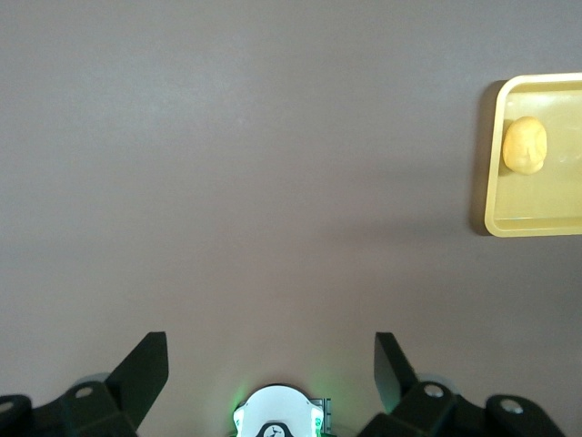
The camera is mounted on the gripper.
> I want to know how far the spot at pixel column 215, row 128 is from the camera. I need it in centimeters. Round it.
approx. 59 centimeters
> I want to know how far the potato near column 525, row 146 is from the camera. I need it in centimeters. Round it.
approx. 54 centimeters
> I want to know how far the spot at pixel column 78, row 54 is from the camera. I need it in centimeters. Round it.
approx. 56 centimeters
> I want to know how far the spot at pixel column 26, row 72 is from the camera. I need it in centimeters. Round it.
approx. 57 centimeters
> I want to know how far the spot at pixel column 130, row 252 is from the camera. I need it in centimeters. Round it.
approx. 64 centimeters
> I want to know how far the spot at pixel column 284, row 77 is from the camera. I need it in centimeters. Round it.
approx. 56 centimeters
